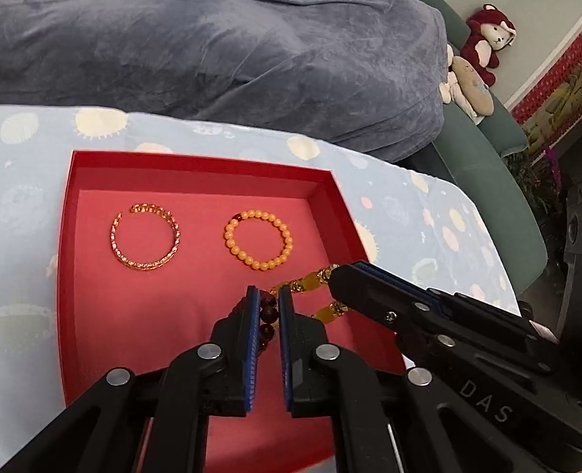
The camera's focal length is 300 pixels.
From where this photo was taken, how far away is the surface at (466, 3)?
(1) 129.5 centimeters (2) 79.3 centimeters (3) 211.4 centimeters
(1) 129.5 centimeters
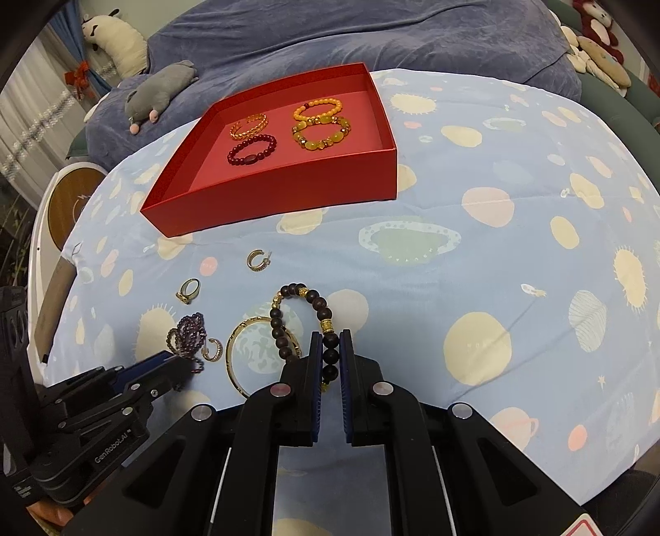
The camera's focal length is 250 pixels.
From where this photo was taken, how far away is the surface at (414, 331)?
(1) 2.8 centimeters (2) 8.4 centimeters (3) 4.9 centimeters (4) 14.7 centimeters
(4) 14.7 centimeters
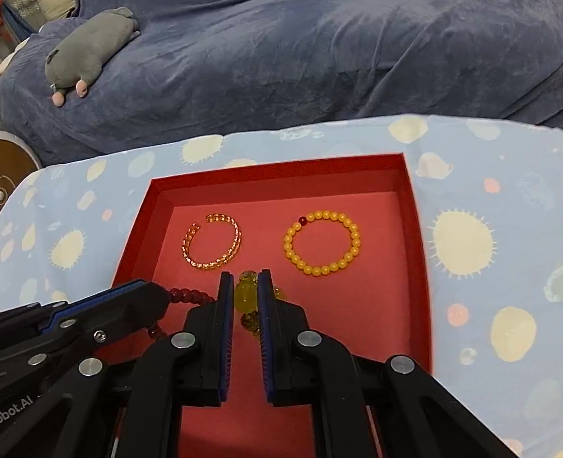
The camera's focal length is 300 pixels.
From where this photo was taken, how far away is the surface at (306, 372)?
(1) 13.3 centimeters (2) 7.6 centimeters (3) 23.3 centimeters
(2) 7.6 centimeters
